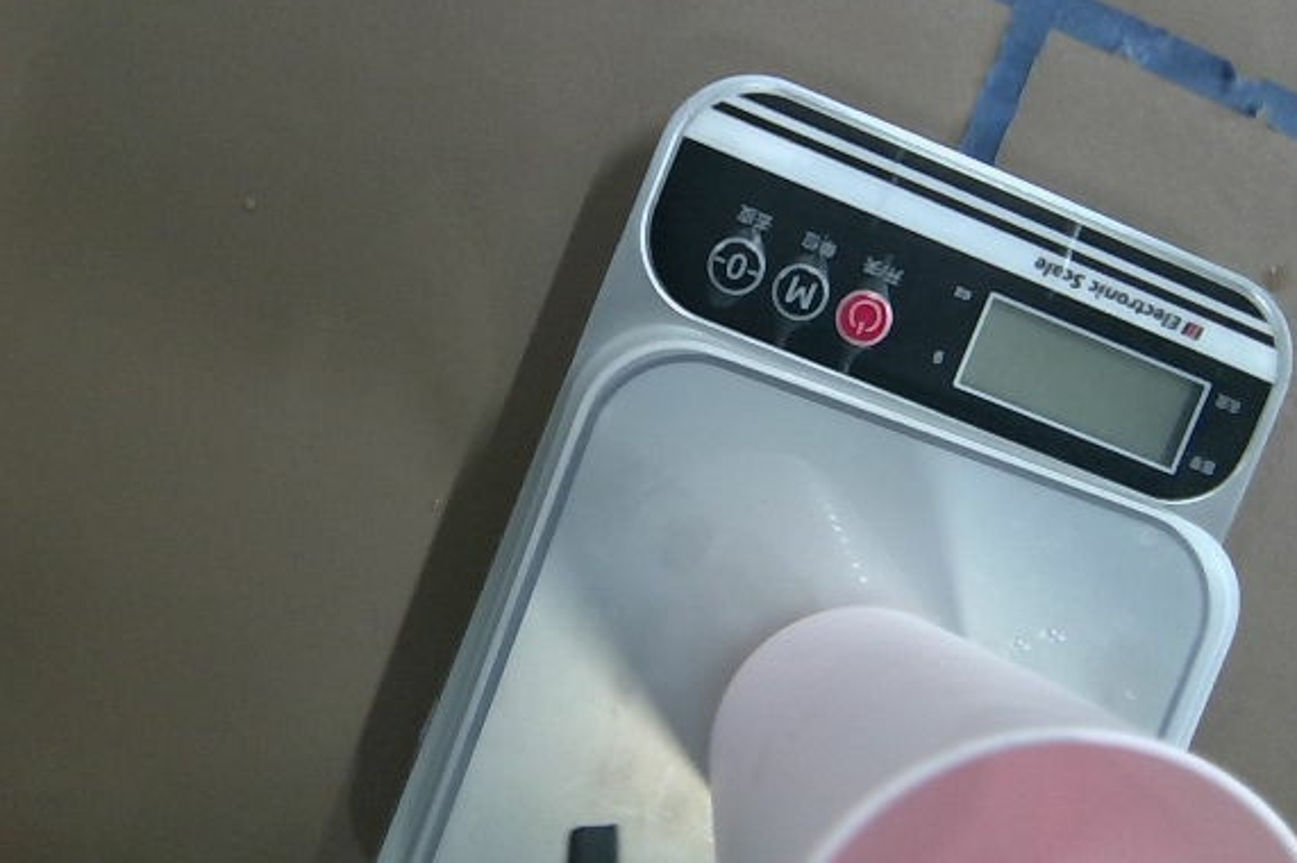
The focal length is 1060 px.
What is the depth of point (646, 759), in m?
0.210
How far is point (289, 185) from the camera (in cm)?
22.6
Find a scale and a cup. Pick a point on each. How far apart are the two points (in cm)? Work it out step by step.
Scale: pixel (877, 373), depth ≈ 22.0 cm
Cup: pixel (877, 739), depth ≈ 15.7 cm
Offset across the image ≈ 5.4 cm
Depth offset = 22.0 - 15.7 = 6.3 cm
Total distance = sqrt(offset across the image^2 + depth offset^2) = sqrt(5.4^2 + 6.3^2) = 8.3 cm
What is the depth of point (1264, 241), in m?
0.247
